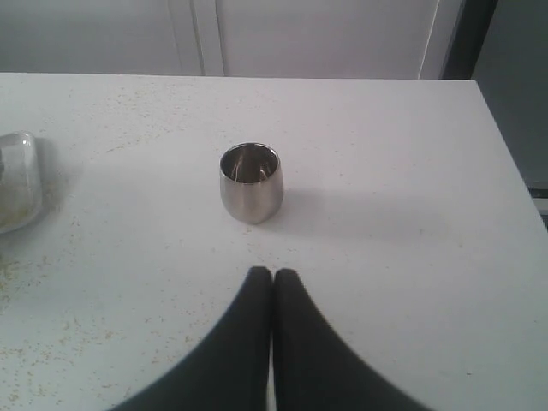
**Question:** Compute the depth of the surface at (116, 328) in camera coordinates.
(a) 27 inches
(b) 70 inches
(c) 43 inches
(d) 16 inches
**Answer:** d

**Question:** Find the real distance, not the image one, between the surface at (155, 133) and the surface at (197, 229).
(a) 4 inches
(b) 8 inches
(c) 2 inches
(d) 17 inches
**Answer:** b

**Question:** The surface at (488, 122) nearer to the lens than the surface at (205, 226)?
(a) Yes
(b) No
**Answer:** b

